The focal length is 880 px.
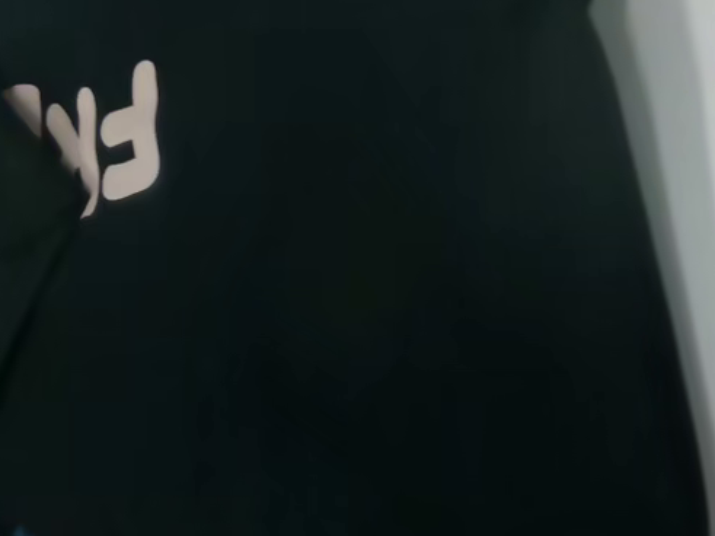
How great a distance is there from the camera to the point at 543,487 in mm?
207

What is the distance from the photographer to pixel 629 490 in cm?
19.5

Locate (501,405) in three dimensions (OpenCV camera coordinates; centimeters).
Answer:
(3.5, 3.4, 21.7)

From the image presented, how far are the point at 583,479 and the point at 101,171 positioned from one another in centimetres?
21.5

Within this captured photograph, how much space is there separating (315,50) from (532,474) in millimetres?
141

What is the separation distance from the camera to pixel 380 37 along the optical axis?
25.4 centimetres

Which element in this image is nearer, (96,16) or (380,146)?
(380,146)

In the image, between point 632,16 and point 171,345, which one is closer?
point 632,16

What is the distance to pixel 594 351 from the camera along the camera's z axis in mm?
203

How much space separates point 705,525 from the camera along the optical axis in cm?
18.5

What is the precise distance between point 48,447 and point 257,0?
18.2cm

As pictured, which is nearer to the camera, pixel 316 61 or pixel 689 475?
pixel 689 475

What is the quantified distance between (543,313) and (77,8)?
0.24 metres

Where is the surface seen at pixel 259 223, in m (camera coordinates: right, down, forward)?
(-0.031, -0.014, 0.277)

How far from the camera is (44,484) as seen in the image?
333 mm

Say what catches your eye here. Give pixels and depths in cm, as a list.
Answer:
- shirt (348, 302): 25.1 cm

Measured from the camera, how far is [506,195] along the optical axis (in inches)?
8.75

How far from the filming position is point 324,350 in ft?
0.84
